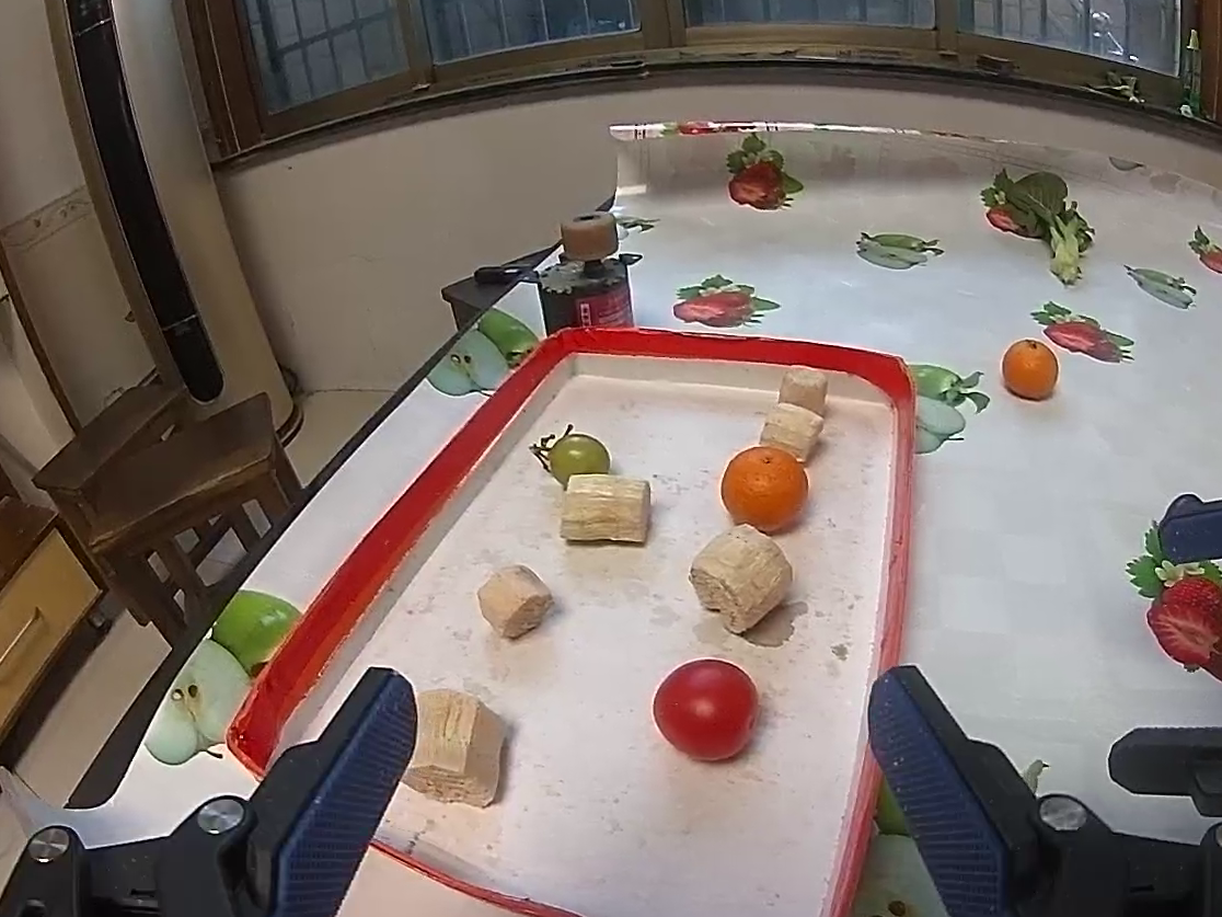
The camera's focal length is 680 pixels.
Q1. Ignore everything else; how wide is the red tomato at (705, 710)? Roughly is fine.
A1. 3 centimeters

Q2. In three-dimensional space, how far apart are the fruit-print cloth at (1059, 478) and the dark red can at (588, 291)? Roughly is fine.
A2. 28 centimeters

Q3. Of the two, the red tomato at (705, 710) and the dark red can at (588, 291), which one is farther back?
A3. The dark red can

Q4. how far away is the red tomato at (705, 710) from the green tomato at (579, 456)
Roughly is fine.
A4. 15 centimeters

